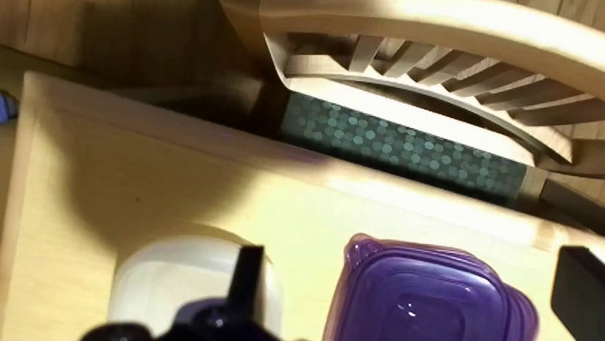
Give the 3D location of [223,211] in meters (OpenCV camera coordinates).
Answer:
(-0.079, 0.041, 0.534)

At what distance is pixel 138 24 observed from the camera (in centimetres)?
119.1

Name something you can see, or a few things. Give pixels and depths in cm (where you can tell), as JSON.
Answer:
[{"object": "wooden chair", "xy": [493, 36], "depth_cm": 39.0}, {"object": "purple lid", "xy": [420, 299], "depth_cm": 50.2}, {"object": "clear bowls", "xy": [169, 280]}]

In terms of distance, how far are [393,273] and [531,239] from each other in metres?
0.145

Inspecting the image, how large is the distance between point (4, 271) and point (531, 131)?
655 millimetres

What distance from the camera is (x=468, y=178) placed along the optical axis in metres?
0.816

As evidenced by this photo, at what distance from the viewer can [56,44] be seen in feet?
3.955

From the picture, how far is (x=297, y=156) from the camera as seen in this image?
52.4cm

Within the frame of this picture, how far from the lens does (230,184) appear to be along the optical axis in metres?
0.529

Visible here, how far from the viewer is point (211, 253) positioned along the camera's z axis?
472 millimetres

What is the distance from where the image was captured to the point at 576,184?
1.324 metres

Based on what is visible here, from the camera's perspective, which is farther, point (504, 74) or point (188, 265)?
point (504, 74)

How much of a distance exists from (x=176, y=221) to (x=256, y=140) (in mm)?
116

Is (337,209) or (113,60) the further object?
(113,60)

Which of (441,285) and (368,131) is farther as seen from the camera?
(368,131)

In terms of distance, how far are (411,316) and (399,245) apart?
0.069 m

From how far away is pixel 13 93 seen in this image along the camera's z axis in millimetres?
818

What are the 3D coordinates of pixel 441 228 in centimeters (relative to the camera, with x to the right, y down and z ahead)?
(13.7, 5.7, 52.4)
